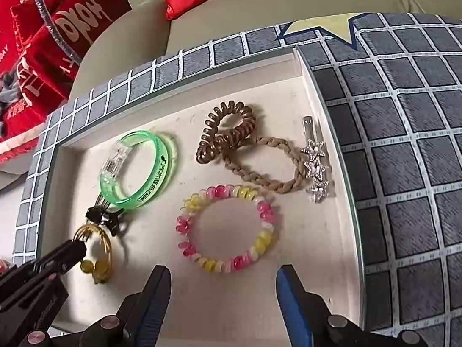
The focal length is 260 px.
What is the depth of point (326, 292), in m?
0.149
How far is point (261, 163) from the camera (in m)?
0.190
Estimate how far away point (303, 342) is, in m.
0.072
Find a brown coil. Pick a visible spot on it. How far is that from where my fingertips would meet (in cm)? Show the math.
Where the fingertips would meet: pixel (224, 278), depth ≈ 12.9 cm
Brown coil: pixel (216, 141), depth ≈ 20.0 cm
Forward = object depth - fingertip depth = 20.0 - 12.9 = 7.1 cm
Right of the fingertips ≈ -0.6 cm
Down from the fingertips ≈ -8.7 cm
Distance = √(forward² + right² + down²) = √(7.1² + (-0.6)² + (-8.7)²) = 11.2 cm
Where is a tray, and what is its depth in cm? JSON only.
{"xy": [218, 314], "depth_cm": 17.0}
